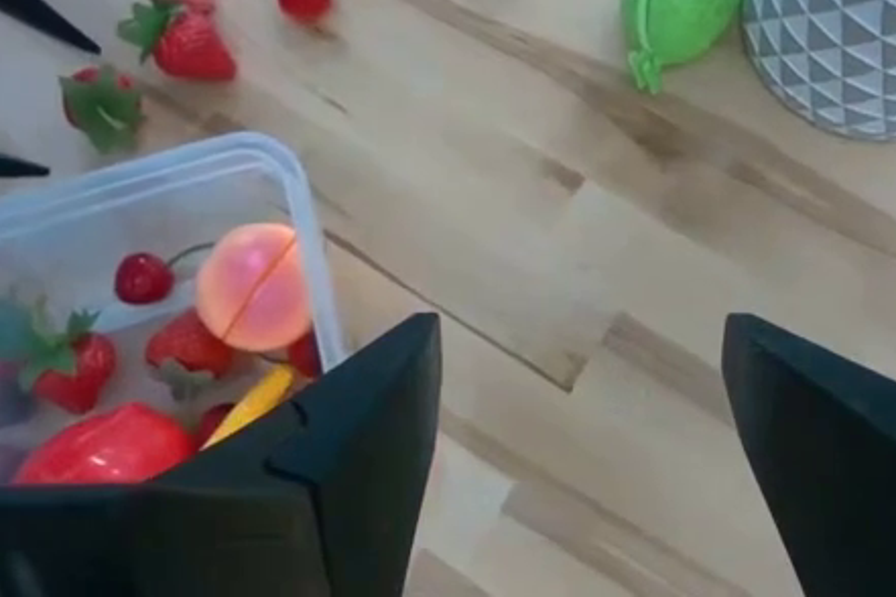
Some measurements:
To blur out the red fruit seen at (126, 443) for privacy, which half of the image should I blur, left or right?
left
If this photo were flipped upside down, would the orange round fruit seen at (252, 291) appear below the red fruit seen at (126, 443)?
yes
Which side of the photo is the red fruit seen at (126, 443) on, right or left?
left
